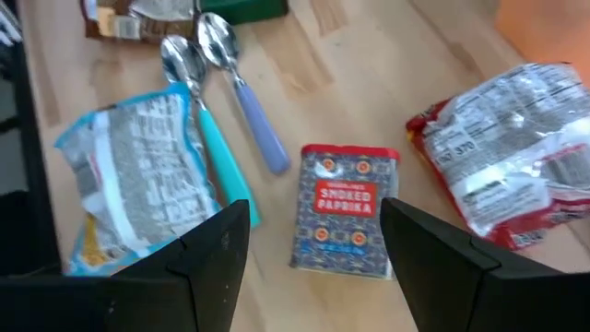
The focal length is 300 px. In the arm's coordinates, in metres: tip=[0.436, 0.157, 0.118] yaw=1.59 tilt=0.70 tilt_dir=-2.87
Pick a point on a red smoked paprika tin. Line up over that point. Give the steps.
Red smoked paprika tin: at (346, 207)
Where the gripper would land: (338, 234)
Offset right in the picture ≈ 0.005 m
Offset up in the picture ≈ 0.016 m
Picture right, in the arm's axes = (cos(yaw), sin(yaw)) = (cos(1.59), sin(1.59)) = (-0.019, 1.000)
Picture up, in the arm's axes = (-sin(yaw), cos(yaw)) = (-1.000, -0.019)
Move = offset right × picture right + offset up × picture up = 0.005 × (-0.019, 1.000) + 0.016 × (-1.000, -0.019) = (-0.016, 0.005) m
New position = tip + move = (0.436, 0.157) + (-0.016, 0.005) = (0.420, 0.162) m
Length of the move = √((-0.016)² + 0.005²) = 0.017 m
Already lined up (within 0.02 m)? 0.017 < 0.02, so yes
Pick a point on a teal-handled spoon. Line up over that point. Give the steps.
Teal-handled spoon: at (207, 138)
Where the gripper would land: (338, 234)
Offset right in the picture ≈ -0.106 m
Offset up in the picture ≈ 0.081 m
Picture right, in the arm's axes = (cos(yaw), sin(yaw)) = (cos(1.59), sin(1.59)) = (-0.019, 1.000)
Picture up, in the arm's axes = (-sin(yaw), cos(yaw)) = (-1.000, -0.019)
Move = offset right × picture right + offset up × picture up = -0.106 × (-0.019, 1.000) + 0.081 × (-1.000, -0.019) = (-0.079, -0.108) m
New position = tip + move = (0.436, 0.157) + (-0.079, -0.108) = (0.357, 0.049) m
Length of the move = √((-0.079)² + (-0.108)²) = 0.134 m
Already lined up (within 0.02 m)? 0.134 ≥ 0.02, so no
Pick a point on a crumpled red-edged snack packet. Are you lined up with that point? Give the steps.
Crumpled red-edged snack packet: at (512, 160)
Where the gripper would land: (338, 234)
Offset right in the picture ≈ 0.111 m
Offset up in the picture ≈ 0.044 m
Picture right, in the arm's axes = (cos(yaw), sin(yaw)) = (cos(1.59), sin(1.59)) = (-0.019, 1.000)
Picture up, in the arm's axes = (-sin(yaw), cos(yaw)) = (-1.000, -0.019)
Move = offset right × picture right + offset up × picture up = 0.111 × (-0.019, 1.000) + 0.044 × (-1.000, -0.019) = (-0.046, 0.110) m
New position = tip + move = (0.436, 0.157) + (-0.046, 0.110) = (0.390, 0.267) m
Length of the move = √((-0.046)² + 0.110²) = 0.119 m
Lined up (within 0.02 m)? 0.119 ≥ 0.02, so no
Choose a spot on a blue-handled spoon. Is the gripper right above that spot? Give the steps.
Blue-handled spoon: at (244, 102)
Where the gripper would land: (338, 234)
Offset right in the picture ≈ -0.078 m
Offset up in the picture ≈ 0.116 m
Picture right, in the arm's axes = (cos(yaw), sin(yaw)) = (cos(1.59), sin(1.59)) = (-0.019, 1.000)
Picture up, in the arm's axes = (-sin(yaw), cos(yaw)) = (-1.000, -0.019)
Move = offset right × picture right + offset up × picture up = -0.078 × (-0.019, 1.000) + 0.116 × (-1.000, -0.019) = (-0.115, -0.080) m
New position = tip + move = (0.436, 0.157) + (-0.115, -0.080) = (0.321, 0.077) m
Length of the move = √((-0.115)² + (-0.080)²) = 0.140 m
Lined up (within 0.02 m)? 0.140 ≥ 0.02, so no
